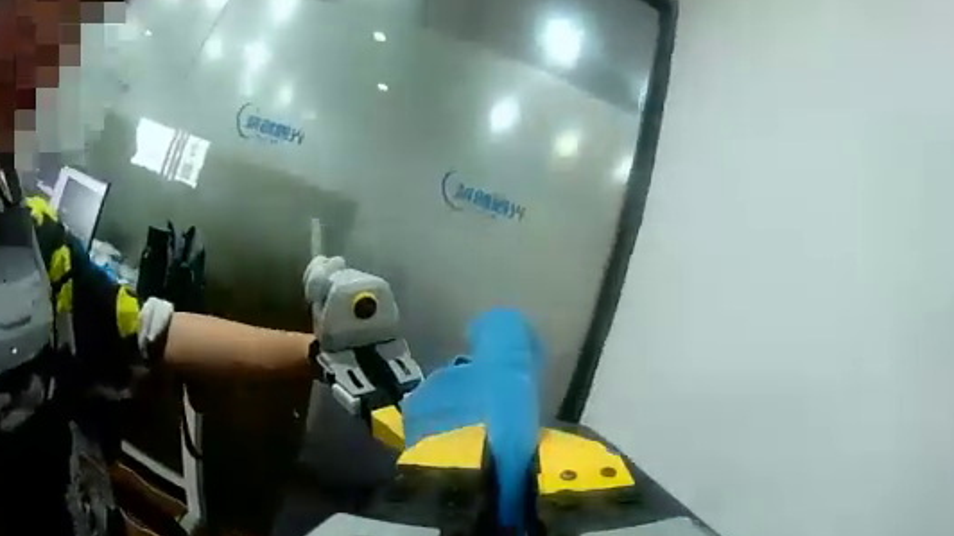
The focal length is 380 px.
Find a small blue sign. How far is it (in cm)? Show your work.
Location: (461, 196)
Edge pixels: (442, 185), (518, 221)
Span in the image = √((518 − 442)² + (221 − 185)²) = 84 px
Real span ≈ 23.4 cm
Depth = focal length × real span ÷ span in the image = 380 × 23.4 ÷ 84 = 105.9 cm
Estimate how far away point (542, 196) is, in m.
1.079
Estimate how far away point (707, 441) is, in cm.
61.3
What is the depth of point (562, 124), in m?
1.091
